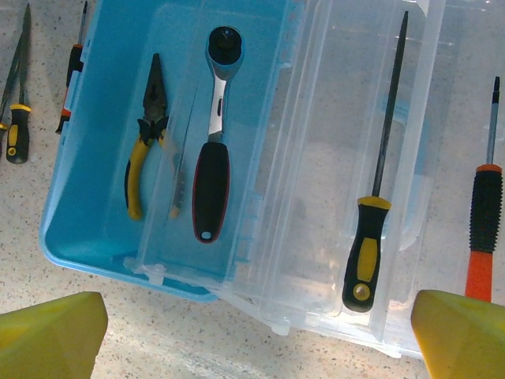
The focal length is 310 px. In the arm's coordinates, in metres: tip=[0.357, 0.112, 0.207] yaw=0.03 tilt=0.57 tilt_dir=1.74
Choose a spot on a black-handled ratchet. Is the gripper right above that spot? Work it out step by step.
Black-handled ratchet: at (213, 174)
Spot straight below the gripper: (275, 253)
Error right in the image: about -0.038 m
Error up in the image: about 0.059 m
Image right, in the arm's axes = (cos(yaw), sin(yaw)) = (cos(0.03), sin(0.03)) = (1.000, 0.030)
Image up, in the arm's axes = (-sin(yaw), cos(yaw)) = (-0.030, 1.000)
Move = error right * image right + error up * image up = -0.038 * (1.000, 0.030) + 0.059 * (-0.030, 1.000) = (-0.040, 0.058) m
Goal = tip + move = (0.357, 0.112) + (-0.040, 0.058) = (0.317, 0.170) m
Length of the move = sqrt((-0.040)^2 + 0.058^2) = 0.070 m
Lined up (within 0.02 m)? 0.070 >= 0.02, so no
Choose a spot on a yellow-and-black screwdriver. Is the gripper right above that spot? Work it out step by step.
Yellow-and-black screwdriver: at (364, 245)
Spot straight below the gripper: (275, 253)
Error right in the image: about 0.049 m
Error up in the image: about 0.015 m
Image right, in the arm's axes = (cos(yaw), sin(yaw)) = (cos(0.03), sin(0.03)) = (1.000, 0.030)
Image up, in the arm's axes = (-sin(yaw), cos(yaw)) = (-0.030, 1.000)
Move = error right * image right + error up * image up = 0.049 * (1.000, 0.030) + 0.015 * (-0.030, 1.000) = (0.049, 0.016) m
Goal = tip + move = (0.357, 0.112) + (0.049, 0.016) = (0.406, 0.128) m
Length of the move = sqrt(0.049^2 + 0.016^2) = 0.052 m
Lined up (within 0.02 m)? 0.052 >= 0.02, so no
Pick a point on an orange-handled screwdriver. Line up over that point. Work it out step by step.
Orange-handled screwdriver: at (481, 237)
Spot straight below the gripper: (275, 253)
Error right in the image: about 0.110 m
Error up in the image: about 0.018 m
Image right, in the arm's axes = (cos(yaw), sin(yaw)) = (cos(0.03), sin(0.03)) = (1.000, 0.030)
Image up, in the arm's axes = (-sin(yaw), cos(yaw)) = (-0.030, 1.000)
Move = error right * image right + error up * image up = 0.110 * (1.000, 0.030) + 0.018 * (-0.030, 1.000) = (0.109, 0.021) m
Goal = tip + move = (0.357, 0.112) + (0.109, 0.021) = (0.466, 0.133) m
Length of the move = sqrt(0.109^2 + 0.021^2) = 0.111 m
Already lined up (within 0.02 m)? 0.111 >= 0.02, so no
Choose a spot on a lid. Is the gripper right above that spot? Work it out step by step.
Lid: at (316, 158)
Spot straight below the gripper: (275, 253)
Error right in the image: about 0.039 m
Error up in the image: about 0.088 m
Image right, in the arm's axes = (cos(yaw), sin(yaw)) = (cos(0.03), sin(0.03)) = (1.000, 0.030)
Image up, in the arm's axes = (-sin(yaw), cos(yaw)) = (-0.030, 1.000)
Move = error right * image right + error up * image up = 0.039 * (1.000, 0.030) + 0.088 * (-0.030, 1.000) = (0.036, 0.089) m
Goal = tip + move = (0.357, 0.112) + (0.036, 0.089) = (0.393, 0.201) m
Length of the move = sqrt(0.036^2 + 0.089^2) = 0.096 m
Lined up (within 0.02 m)? 0.096 >= 0.02, so no
